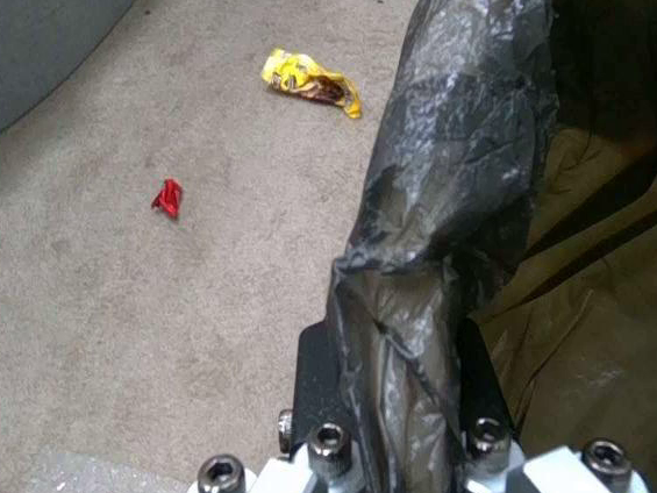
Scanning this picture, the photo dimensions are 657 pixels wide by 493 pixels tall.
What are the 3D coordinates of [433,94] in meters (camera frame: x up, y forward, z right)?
(0.023, 0.116, 0.021)

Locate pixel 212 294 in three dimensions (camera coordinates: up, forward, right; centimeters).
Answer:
(-4.2, 64.6, -13.3)

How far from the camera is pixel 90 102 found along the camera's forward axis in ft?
2.93

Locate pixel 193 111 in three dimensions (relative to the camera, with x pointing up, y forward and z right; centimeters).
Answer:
(15.5, 86.9, -20.7)

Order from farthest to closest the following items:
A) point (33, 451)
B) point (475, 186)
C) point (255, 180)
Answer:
point (255, 180) > point (33, 451) > point (475, 186)

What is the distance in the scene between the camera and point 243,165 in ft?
2.58

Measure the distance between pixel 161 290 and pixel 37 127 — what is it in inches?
14.59

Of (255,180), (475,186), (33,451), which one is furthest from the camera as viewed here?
(255,180)

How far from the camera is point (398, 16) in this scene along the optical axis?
3.362 ft

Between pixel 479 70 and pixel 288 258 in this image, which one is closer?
pixel 479 70

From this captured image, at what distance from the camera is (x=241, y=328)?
2.016 feet

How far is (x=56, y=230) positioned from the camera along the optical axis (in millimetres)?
721

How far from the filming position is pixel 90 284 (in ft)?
2.18

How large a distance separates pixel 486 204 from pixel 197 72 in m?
0.88

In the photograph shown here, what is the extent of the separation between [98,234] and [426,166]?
0.68m

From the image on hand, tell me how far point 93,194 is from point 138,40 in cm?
32.8

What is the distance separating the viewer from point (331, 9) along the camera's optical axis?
104.9 cm

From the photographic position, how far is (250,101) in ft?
2.88

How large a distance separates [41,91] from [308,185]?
0.48 metres

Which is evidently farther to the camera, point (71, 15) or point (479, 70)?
point (71, 15)

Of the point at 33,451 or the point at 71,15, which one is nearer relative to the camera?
the point at 33,451

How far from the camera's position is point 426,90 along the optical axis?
0.383 feet

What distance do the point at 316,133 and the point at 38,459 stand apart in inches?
18.75
